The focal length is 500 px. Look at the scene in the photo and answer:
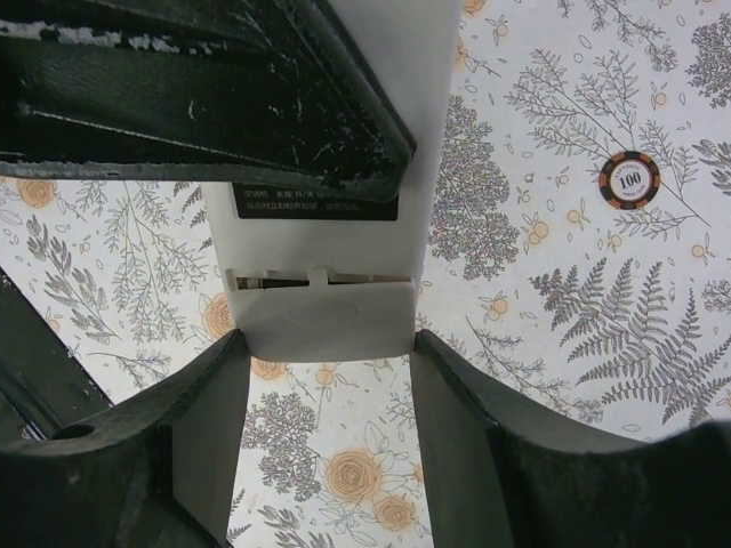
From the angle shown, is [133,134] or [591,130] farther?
[591,130]

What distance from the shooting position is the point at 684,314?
35.6 centimetres

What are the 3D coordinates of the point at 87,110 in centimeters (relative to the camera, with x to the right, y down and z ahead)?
(-4.7, -2.7, 7.9)

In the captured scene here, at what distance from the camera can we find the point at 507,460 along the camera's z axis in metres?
0.067

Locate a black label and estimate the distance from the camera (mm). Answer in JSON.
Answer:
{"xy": [314, 204], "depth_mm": 107}

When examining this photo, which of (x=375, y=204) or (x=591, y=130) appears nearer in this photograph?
(x=375, y=204)

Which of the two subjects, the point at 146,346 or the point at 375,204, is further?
the point at 146,346

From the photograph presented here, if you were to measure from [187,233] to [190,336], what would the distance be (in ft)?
0.247

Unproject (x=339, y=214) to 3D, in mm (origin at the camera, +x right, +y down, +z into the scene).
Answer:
(-6, -13, 109)

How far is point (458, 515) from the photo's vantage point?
0.093 m

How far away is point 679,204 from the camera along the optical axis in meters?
0.351

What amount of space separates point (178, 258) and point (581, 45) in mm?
317

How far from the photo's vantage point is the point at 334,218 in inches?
4.31

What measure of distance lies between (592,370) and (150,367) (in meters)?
0.320

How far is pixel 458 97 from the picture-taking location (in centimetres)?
34.6

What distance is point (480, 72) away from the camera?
0.345 m

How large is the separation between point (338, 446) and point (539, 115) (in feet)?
0.898

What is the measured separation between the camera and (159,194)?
0.349 metres
